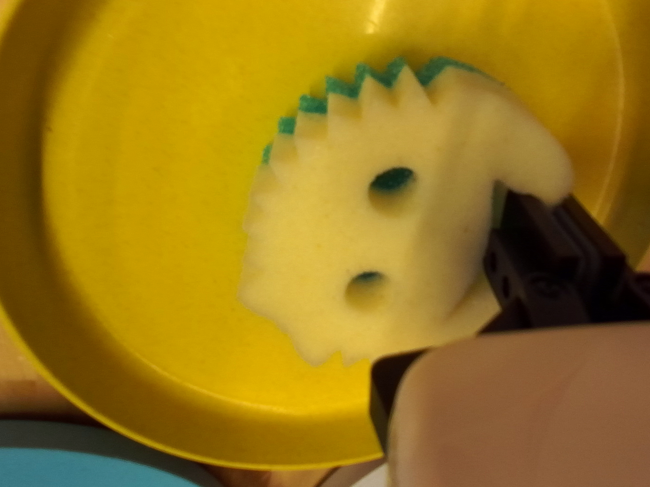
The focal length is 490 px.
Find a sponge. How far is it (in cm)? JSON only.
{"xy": [386, 159], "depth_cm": 13.4}
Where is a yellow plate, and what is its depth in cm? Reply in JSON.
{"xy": [145, 79], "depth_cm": 14.9}
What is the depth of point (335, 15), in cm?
15.5
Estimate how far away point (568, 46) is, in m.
0.180
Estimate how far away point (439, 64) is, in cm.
14.6
